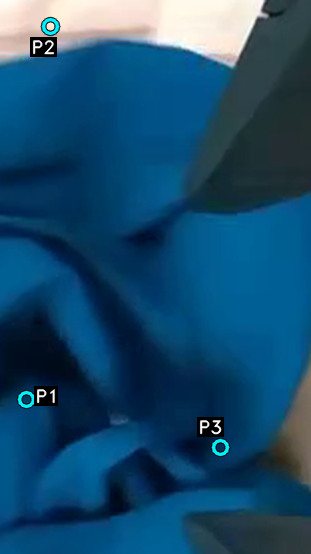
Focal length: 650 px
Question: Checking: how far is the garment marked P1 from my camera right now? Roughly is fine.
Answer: I'd say 24 centimetres.

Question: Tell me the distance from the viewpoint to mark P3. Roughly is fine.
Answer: Depth: 23 centimetres.

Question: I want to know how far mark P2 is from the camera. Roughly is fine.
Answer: Around 39 centimetres.

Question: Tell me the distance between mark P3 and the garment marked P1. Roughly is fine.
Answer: Looks like 8 centimetres.

